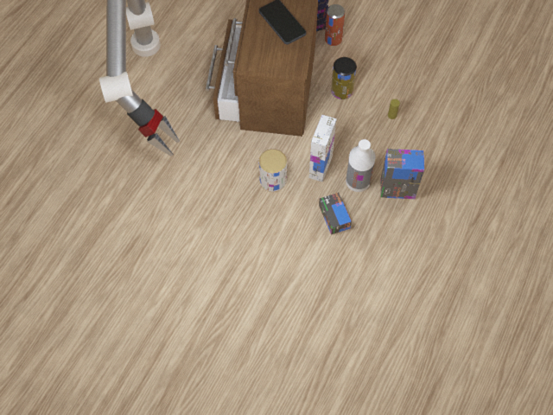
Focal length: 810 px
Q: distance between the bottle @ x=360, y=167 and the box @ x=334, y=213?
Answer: 14 centimeters.
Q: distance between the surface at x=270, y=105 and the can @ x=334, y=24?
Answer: 36 centimeters.
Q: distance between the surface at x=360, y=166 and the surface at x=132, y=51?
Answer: 82 centimeters.
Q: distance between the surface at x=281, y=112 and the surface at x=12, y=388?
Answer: 99 centimeters.
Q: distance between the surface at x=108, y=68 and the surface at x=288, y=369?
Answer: 88 centimeters.
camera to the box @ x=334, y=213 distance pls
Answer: 214 centimeters.
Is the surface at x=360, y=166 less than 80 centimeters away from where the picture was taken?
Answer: No.
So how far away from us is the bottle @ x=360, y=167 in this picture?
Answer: 210 centimeters.
